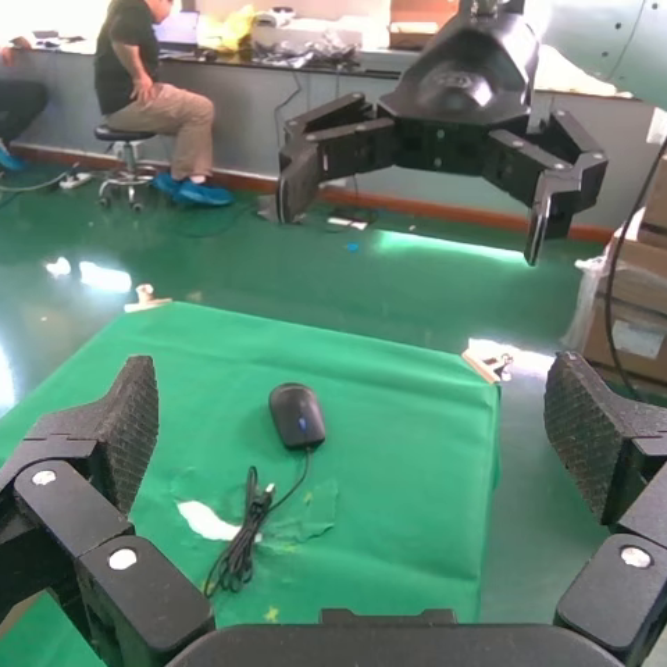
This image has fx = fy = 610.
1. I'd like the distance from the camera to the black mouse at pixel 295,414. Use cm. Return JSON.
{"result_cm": 73.2}
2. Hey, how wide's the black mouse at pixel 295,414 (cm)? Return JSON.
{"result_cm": 6.0}
